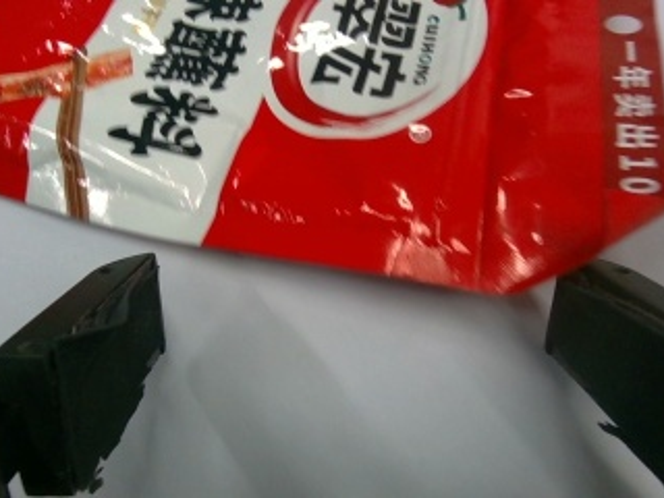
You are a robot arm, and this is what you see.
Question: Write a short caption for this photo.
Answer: Shiny packet between black gripper fingers

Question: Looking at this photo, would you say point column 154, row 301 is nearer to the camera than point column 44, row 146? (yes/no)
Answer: Yes.

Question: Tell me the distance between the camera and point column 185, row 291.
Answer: 0.117 m.

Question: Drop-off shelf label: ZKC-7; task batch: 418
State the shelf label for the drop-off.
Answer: ZKC-7

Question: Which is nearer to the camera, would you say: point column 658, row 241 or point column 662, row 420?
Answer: Point column 662, row 420.

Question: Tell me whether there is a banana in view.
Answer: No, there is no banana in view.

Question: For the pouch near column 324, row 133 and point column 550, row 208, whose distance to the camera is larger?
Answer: The pouch near column 324, row 133.

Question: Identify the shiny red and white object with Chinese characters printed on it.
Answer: It is a plastic packet of dipping seasoning.

